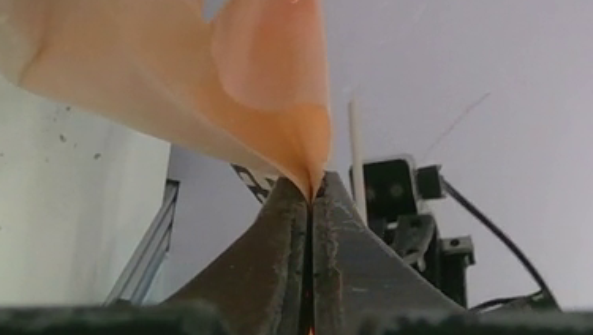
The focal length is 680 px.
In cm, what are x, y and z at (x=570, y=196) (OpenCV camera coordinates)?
(29.4, 3.1, 72.6)

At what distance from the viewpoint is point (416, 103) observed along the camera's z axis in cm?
69.3

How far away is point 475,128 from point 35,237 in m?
0.50

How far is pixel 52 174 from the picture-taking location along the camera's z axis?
12.69 inches

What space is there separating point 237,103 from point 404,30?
572mm

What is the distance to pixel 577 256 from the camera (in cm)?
74.9

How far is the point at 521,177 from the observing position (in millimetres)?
719

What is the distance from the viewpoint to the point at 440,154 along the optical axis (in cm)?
71.0

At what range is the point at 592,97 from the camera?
68.7cm

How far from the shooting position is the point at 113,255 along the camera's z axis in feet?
1.61

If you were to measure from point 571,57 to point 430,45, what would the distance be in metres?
0.14

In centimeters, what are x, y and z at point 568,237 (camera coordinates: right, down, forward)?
(29.8, 7.6, 74.2)

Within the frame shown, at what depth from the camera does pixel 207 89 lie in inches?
4.79

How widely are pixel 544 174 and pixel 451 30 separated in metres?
0.19

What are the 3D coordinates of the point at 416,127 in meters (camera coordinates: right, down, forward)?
(0.125, -0.043, 0.701)

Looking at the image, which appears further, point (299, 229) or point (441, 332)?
point (299, 229)

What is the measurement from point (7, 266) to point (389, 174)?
0.23 m

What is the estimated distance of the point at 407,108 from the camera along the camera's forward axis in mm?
695

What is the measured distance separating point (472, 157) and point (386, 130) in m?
0.10
